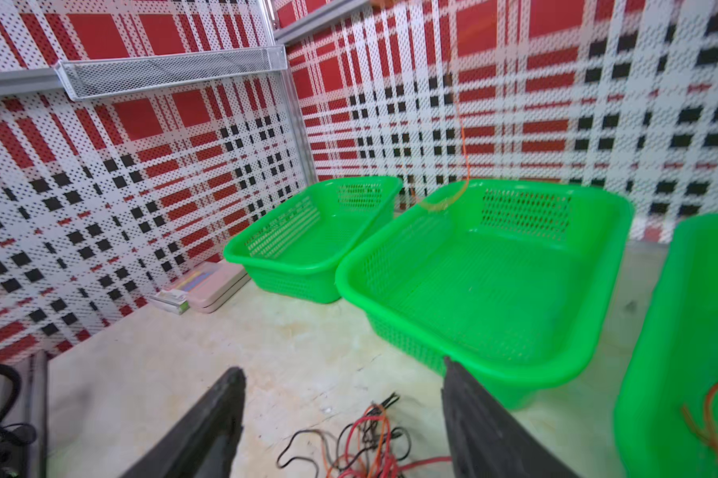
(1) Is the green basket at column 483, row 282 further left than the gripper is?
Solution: no
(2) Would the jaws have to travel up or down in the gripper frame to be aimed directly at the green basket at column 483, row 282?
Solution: down
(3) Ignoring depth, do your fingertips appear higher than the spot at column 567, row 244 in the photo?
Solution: no
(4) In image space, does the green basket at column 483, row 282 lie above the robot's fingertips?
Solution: yes
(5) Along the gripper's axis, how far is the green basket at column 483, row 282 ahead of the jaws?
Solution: 28.0cm
